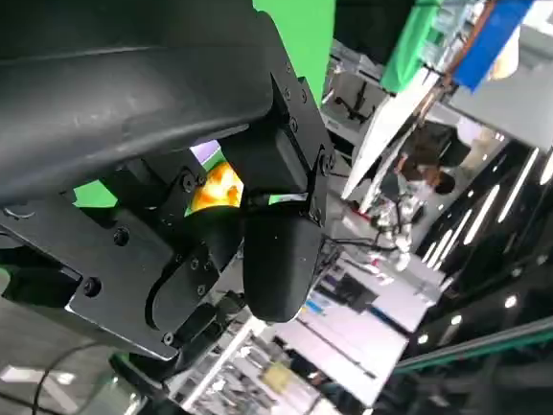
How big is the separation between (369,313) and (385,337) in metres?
0.286

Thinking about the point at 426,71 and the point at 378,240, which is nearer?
the point at 426,71

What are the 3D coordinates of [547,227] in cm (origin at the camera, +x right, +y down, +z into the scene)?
(260.5, 19.4, 355.8)

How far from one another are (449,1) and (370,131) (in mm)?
454

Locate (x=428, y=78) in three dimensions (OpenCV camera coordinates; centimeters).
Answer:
(64.5, -55.0, 159.7)

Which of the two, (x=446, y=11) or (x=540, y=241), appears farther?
(x=540, y=241)

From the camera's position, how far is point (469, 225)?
4.790m

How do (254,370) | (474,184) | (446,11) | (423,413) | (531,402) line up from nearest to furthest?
(446,11), (531,402), (254,370), (423,413), (474,184)

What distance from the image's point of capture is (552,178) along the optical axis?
391.9 centimetres

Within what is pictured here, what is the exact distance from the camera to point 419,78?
142.5 cm

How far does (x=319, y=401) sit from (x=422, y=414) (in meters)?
1.257

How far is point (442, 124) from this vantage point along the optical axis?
3143 mm

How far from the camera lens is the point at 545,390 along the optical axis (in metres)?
2.655

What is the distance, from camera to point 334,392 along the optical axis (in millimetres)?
3838

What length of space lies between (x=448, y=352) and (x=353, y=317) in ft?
3.596

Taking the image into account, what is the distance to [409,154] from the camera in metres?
2.856

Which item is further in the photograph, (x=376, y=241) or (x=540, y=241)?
(x=540, y=241)

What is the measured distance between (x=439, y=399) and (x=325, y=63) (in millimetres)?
3998

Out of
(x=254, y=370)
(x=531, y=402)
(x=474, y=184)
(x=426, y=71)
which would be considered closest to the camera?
(x=426, y=71)

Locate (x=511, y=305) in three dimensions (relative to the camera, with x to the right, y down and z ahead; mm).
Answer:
(2202, 921, 3464)

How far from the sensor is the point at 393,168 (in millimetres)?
2732

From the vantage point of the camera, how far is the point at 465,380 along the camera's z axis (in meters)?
3.490

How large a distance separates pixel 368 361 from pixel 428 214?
243.3cm
